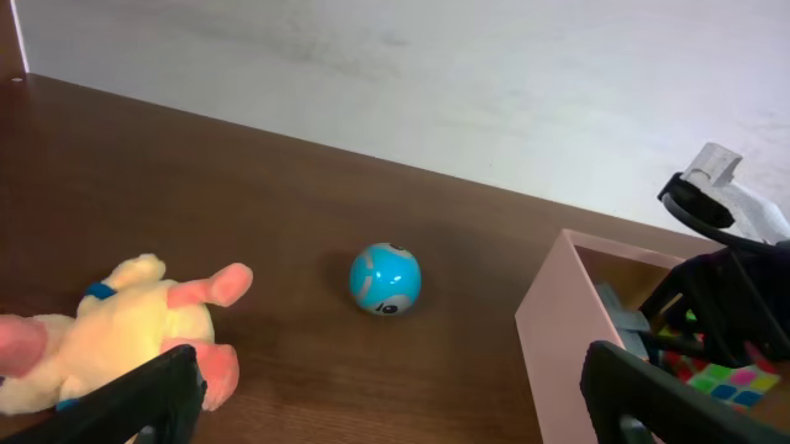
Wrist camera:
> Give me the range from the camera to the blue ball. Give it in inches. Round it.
12
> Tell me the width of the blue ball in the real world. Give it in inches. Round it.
2
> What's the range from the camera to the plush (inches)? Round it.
8
